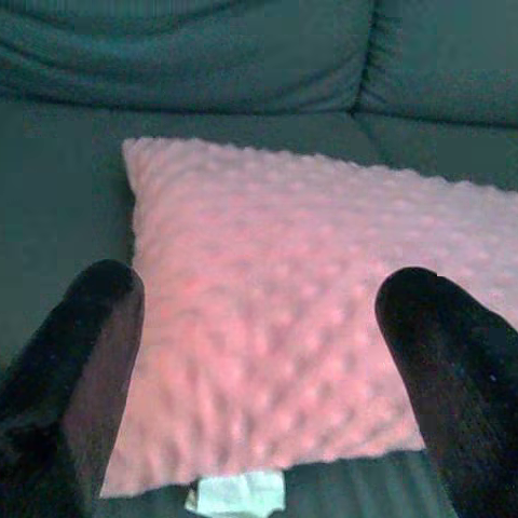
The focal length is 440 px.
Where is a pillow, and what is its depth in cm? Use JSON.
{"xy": [315, 323], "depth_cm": 22.4}
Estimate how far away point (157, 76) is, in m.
0.40
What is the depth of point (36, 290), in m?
0.29
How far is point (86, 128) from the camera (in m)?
0.39
